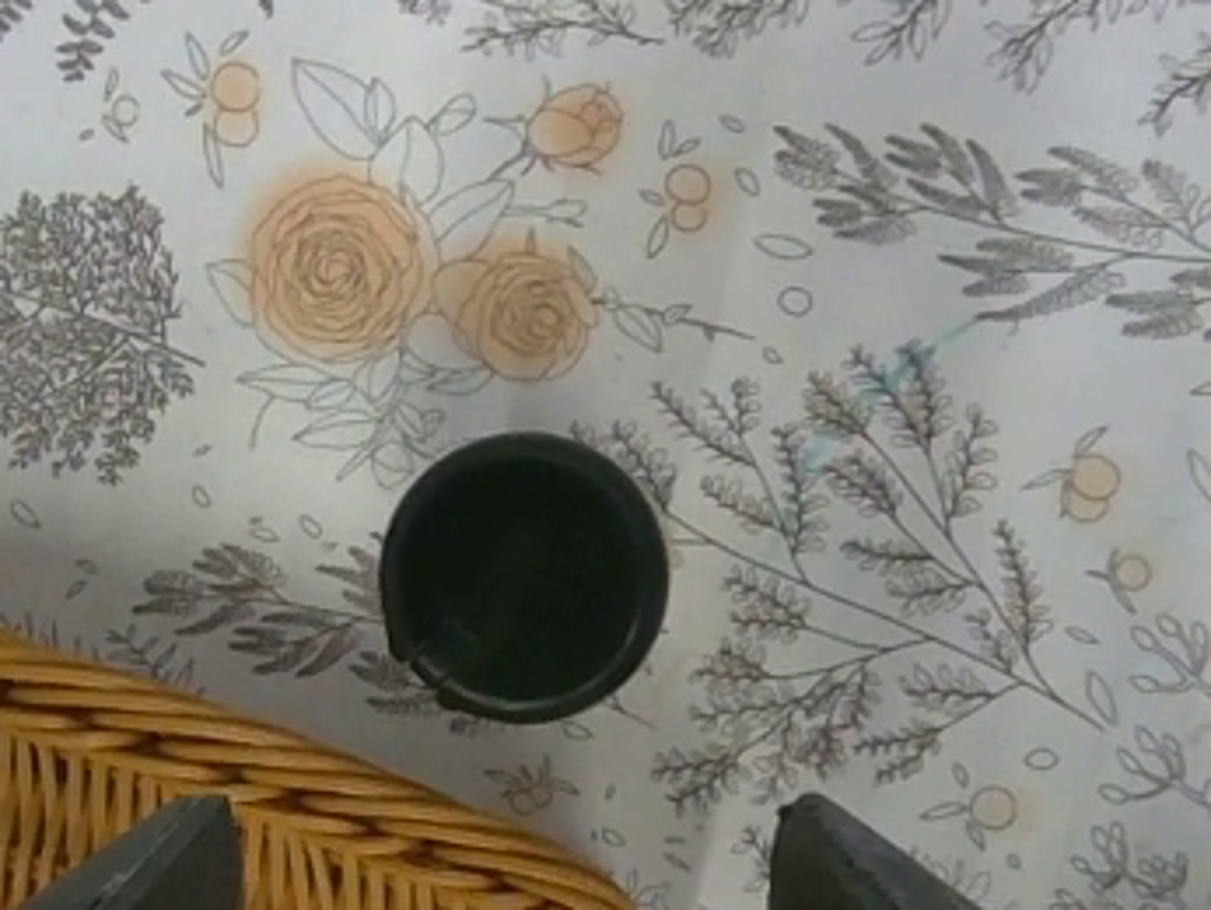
To fit around the black cap at pixel (526, 533), the fingers should spread 1.6 inches.
Measured point to point, the black cap at pixel (526, 533) and the cloth at pixel (1205, 201) are 6.9 inches apart.
The distance from the camera to the black cap at pixel (526, 533) is 8.3 inches.
